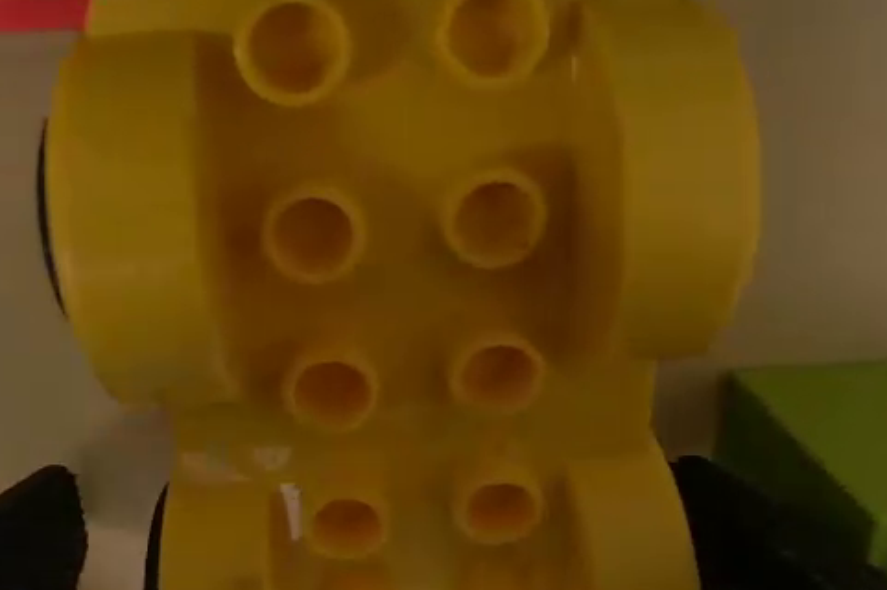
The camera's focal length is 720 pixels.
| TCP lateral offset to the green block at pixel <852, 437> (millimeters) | right 54 |
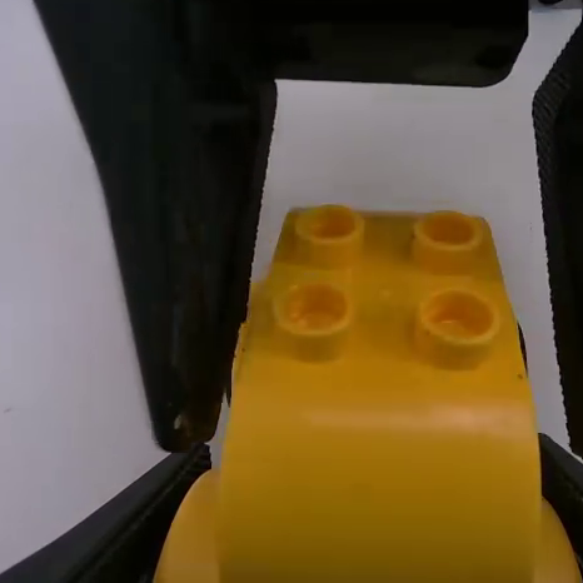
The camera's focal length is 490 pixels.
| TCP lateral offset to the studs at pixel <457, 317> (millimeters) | right 11 |
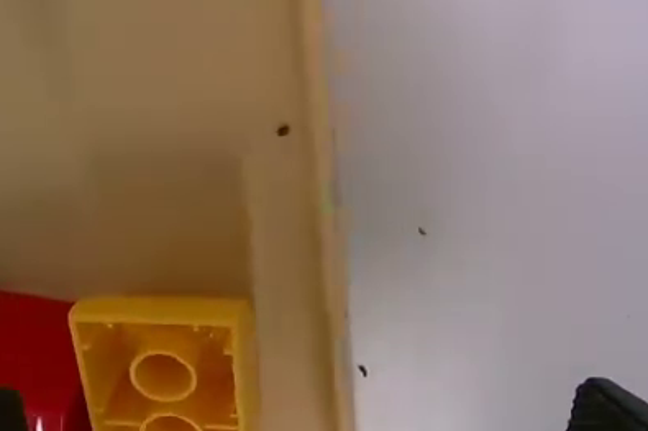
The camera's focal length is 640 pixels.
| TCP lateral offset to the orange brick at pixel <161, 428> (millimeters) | left 29 |
